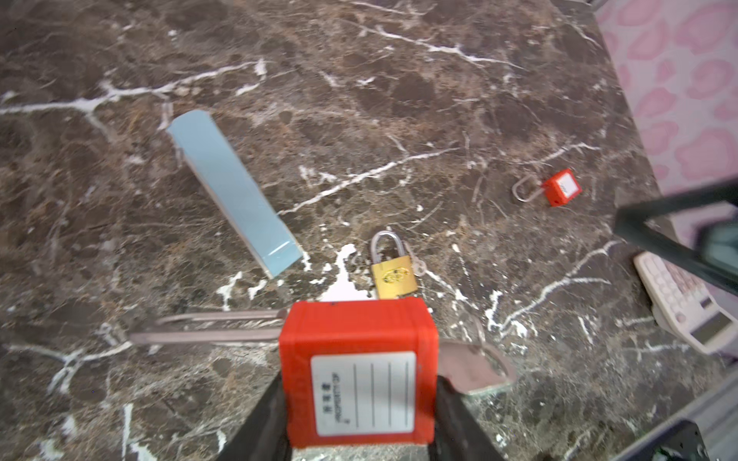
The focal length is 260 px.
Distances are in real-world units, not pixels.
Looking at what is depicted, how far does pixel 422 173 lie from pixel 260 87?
0.224 meters

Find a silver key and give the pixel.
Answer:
(475, 367)

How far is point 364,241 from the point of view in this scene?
30.6 centimetres

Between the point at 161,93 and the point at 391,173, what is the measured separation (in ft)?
0.877

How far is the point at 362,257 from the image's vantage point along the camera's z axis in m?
0.301

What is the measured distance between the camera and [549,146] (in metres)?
0.424

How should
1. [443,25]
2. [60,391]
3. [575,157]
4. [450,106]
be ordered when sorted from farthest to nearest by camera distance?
[575,157], [443,25], [450,106], [60,391]

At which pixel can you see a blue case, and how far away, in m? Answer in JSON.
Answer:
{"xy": [235, 194], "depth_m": 0.221}

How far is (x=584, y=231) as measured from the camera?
1.344 feet

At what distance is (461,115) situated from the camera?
38.4 centimetres

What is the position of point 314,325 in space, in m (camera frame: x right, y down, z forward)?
(-0.013, 0.026, 0.077)

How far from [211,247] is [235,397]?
0.136m

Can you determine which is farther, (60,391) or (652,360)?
(652,360)

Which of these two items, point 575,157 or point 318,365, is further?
point 575,157

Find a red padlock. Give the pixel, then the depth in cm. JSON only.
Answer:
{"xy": [358, 375], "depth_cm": 7.4}

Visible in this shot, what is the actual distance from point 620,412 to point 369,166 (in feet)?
1.560

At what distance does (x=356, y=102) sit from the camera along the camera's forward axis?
33.9 cm

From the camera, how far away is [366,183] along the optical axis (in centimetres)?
32.1

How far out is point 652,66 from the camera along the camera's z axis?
0.522 metres

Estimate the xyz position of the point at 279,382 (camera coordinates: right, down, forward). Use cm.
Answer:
(-2.4, 4.2, 7.7)
